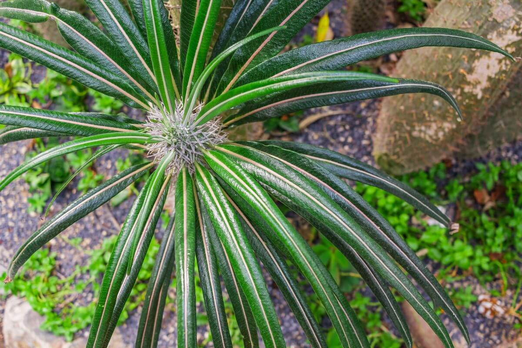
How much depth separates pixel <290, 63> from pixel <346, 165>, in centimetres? 7.4
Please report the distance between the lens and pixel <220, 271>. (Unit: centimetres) 45.1
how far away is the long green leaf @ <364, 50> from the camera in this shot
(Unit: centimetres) 40.3
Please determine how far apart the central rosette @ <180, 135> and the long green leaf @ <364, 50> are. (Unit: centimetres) 18.5
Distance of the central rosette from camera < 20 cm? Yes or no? no
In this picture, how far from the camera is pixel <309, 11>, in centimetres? 40.2
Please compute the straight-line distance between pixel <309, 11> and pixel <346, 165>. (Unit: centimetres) 16.8
